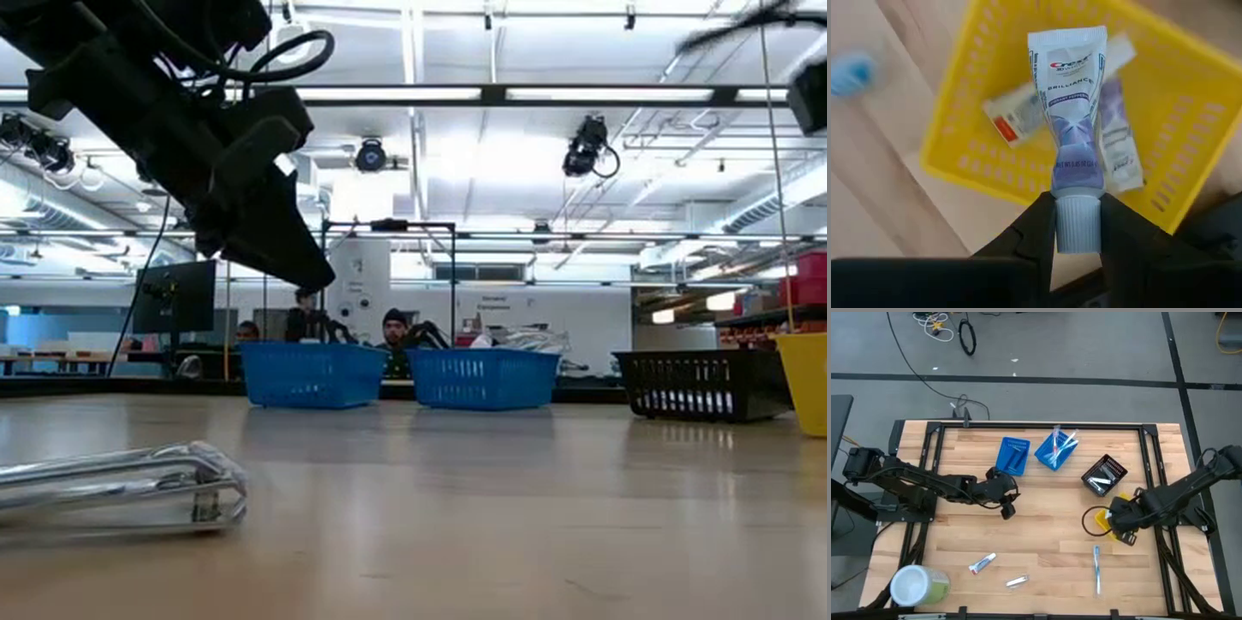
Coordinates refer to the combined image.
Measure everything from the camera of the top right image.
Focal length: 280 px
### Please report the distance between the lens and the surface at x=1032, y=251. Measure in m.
approximately 0.063m

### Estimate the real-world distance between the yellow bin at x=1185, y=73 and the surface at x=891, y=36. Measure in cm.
approximately 18.1cm

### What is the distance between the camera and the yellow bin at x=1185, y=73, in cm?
approximately 15.9cm

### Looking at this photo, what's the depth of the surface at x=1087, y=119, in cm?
approximately 10.7cm

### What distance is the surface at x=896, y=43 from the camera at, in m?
approximately 0.181m

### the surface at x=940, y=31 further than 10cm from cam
yep

